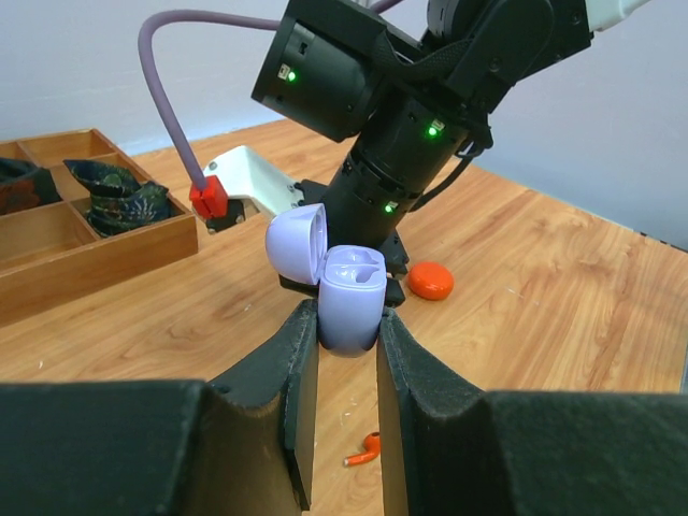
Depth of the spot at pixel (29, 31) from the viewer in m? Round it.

Somewhere near 0.48 m.

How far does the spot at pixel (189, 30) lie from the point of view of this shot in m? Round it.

I'd say 0.62 m.

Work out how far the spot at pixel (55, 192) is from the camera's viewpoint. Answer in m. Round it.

Its depth is about 0.41 m.

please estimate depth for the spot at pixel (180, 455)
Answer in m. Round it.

Approximately 0.04 m.

